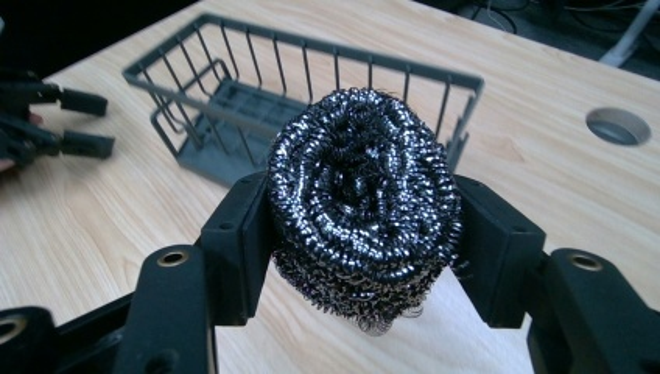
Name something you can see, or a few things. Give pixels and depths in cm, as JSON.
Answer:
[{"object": "basket", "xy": [234, 94], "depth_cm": 31.6}, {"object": "round steel-wool scourer", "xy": [363, 223], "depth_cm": 8.2}]

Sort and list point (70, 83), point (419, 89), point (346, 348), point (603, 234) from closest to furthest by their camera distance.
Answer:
point (346, 348), point (603, 234), point (419, 89), point (70, 83)

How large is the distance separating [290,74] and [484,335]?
0.321 m

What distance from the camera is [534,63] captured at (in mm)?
366

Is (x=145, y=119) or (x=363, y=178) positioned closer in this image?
(x=363, y=178)

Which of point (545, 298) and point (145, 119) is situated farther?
point (145, 119)

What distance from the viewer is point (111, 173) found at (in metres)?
0.324

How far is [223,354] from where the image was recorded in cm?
22.0

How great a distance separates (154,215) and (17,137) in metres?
0.127

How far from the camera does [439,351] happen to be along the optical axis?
21.0cm

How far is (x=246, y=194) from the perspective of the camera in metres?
0.087

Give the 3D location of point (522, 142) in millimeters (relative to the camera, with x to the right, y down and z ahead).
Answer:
(173, -40, 302)

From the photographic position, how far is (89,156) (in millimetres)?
318

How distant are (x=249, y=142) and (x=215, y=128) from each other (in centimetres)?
3.1

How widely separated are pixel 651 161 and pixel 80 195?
501 millimetres

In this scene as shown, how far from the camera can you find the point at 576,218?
0.253 m

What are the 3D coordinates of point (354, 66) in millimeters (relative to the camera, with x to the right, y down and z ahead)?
(28, -138, 389)

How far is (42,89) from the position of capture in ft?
1.076
